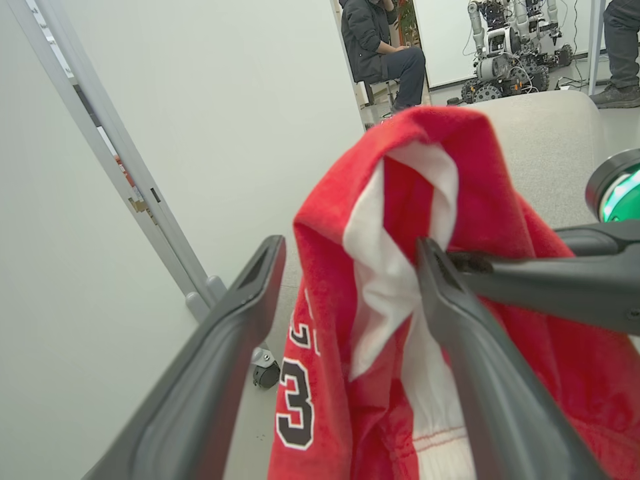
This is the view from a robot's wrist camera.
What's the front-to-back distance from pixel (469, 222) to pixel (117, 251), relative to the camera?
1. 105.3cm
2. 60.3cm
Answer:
2. 60.3cm
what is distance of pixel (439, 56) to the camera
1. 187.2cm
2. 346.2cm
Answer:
2. 346.2cm
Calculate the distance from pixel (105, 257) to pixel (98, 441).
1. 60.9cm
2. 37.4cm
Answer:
2. 37.4cm
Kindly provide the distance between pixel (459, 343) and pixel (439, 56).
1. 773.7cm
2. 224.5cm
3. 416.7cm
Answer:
3. 416.7cm
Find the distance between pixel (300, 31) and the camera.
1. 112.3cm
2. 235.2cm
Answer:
1. 112.3cm
